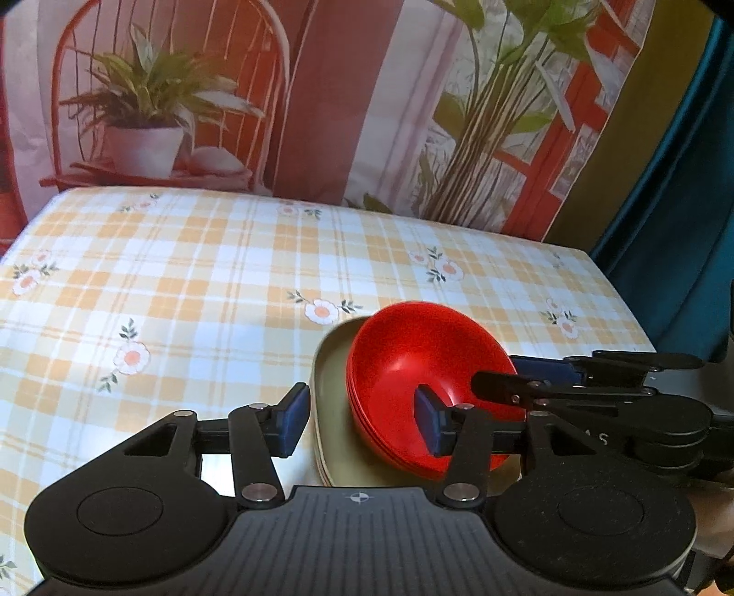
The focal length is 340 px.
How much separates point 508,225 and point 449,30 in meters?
0.331

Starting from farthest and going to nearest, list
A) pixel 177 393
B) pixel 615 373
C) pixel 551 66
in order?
pixel 551 66 → pixel 177 393 → pixel 615 373

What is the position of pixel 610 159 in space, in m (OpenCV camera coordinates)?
(0.460, -0.273, 0.454)

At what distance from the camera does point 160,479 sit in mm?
56

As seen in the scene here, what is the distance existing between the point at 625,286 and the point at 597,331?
10.07 inches

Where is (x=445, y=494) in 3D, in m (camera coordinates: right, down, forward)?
(0.017, 0.036, 0.058)

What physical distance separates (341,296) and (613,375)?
8.88 inches

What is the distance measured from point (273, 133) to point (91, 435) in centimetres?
41.0

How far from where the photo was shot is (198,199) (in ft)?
1.187

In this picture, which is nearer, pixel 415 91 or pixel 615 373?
pixel 615 373

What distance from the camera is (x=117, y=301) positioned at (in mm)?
234

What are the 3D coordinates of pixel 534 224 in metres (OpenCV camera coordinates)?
(0.307, -0.147, 0.531)

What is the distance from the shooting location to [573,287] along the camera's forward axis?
433 mm

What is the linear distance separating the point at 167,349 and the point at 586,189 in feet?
2.205

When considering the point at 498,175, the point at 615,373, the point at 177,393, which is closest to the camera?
the point at 615,373

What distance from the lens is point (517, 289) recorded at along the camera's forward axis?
0.385m

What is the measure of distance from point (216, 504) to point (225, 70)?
0.454 meters

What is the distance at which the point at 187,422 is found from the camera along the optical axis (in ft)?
0.274

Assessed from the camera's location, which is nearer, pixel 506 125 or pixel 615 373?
pixel 615 373

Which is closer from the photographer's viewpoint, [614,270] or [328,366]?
[328,366]

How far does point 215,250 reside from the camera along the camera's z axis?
1.002ft

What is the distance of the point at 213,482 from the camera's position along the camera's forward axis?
0.169 meters

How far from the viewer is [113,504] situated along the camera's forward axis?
0.146ft
